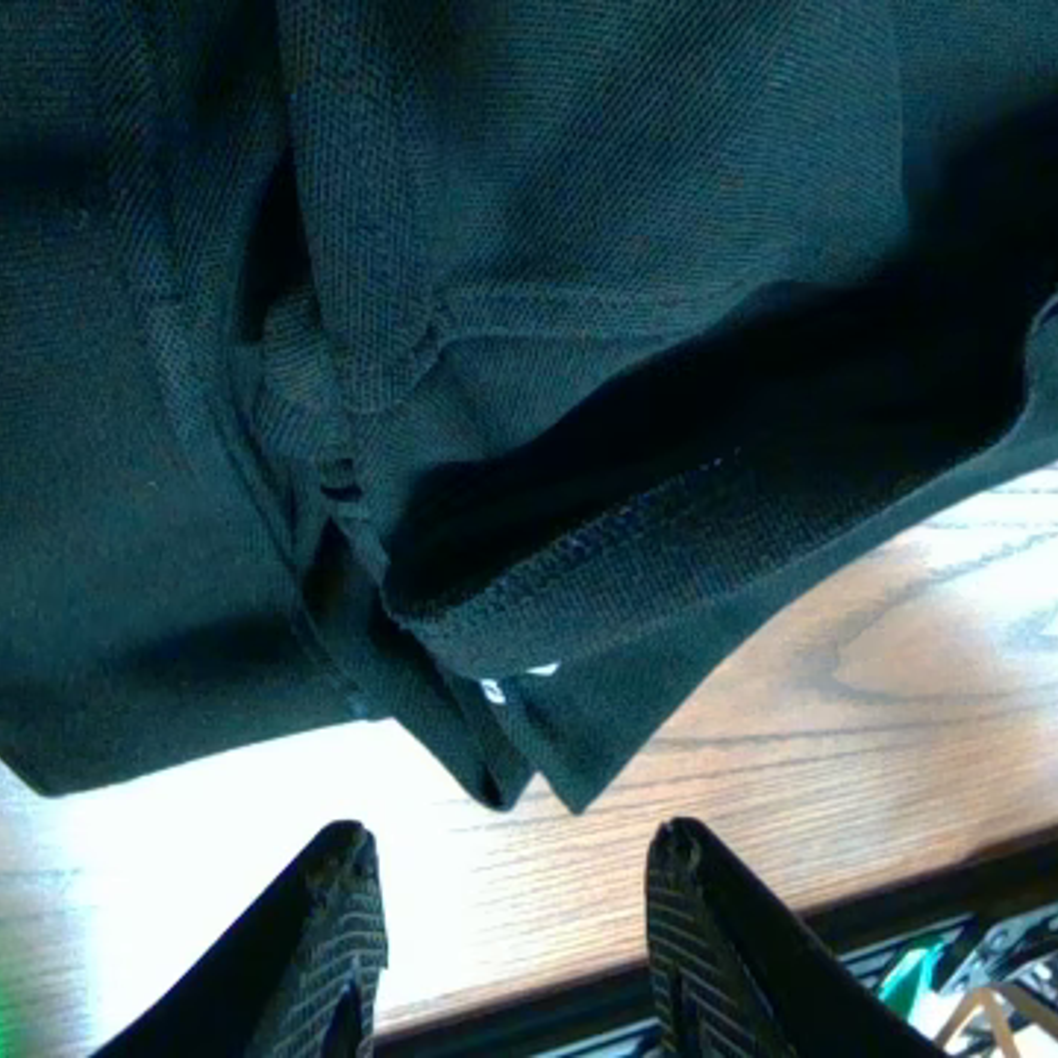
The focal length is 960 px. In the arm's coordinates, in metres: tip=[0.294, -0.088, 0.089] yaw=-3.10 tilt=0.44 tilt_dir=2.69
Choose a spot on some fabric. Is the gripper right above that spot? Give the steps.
Fabric: pixel (342, 357)
Spot straight below the gripper: (324, 460)
Offset right in the picture ≈ 0.004 m
Offset up in the picture ≈ 0.020 m
Picture right, in the arm's axes = (cos(yaw), sin(yaw)) = (cos(-3.10), sin(-3.10)) = (-0.999, -0.042)
Picture up, in the arm's axes = (-sin(yaw), cos(yaw)) = (0.042, -0.999)
Move = offset right * picture right + offset up * picture up = 0.004 * (-0.999, -0.042) + 0.020 * (0.042, -0.999) = (-0.003, -0.020) m
Goal = tip + move = (0.294, -0.088) + (-0.003, -0.020) = (0.291, -0.108) m
Distance to move = sqrt((-0.003)^2 + (-0.020)^2) = 0.02022 m
Lined up (within 0.02 m)? 0.02022 >= 0.02, so no
